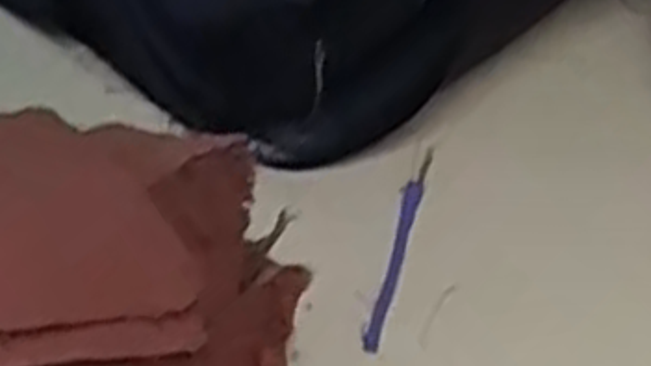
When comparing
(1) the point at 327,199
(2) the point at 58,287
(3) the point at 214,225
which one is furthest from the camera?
(1) the point at 327,199

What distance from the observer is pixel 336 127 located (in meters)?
0.46

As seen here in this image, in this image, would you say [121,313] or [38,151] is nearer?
[121,313]

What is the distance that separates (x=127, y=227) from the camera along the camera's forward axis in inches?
11.66

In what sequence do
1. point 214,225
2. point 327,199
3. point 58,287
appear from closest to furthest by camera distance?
point 58,287
point 214,225
point 327,199

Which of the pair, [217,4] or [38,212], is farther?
[217,4]

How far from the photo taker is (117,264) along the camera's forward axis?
0.28m

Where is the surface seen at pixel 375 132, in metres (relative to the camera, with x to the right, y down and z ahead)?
(0.019, -0.019, 0.470)

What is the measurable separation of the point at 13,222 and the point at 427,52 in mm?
222

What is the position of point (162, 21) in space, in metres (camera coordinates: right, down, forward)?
(-0.063, -0.062, 0.475)

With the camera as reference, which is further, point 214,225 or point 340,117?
point 340,117

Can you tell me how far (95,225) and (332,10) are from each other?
0.18 meters

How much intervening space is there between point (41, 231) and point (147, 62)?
0.700ft

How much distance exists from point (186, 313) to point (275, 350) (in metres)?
0.03

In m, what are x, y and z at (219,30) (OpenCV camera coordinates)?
(-0.040, -0.057, 0.465)

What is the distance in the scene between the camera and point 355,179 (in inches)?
17.91

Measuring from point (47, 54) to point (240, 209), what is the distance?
0.753 feet

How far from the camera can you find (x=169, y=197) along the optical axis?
30.8cm

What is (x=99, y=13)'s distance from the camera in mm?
501

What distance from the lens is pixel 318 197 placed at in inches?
17.52

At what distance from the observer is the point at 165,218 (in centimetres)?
30.3

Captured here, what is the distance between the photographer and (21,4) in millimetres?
540

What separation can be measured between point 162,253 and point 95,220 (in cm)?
1.8
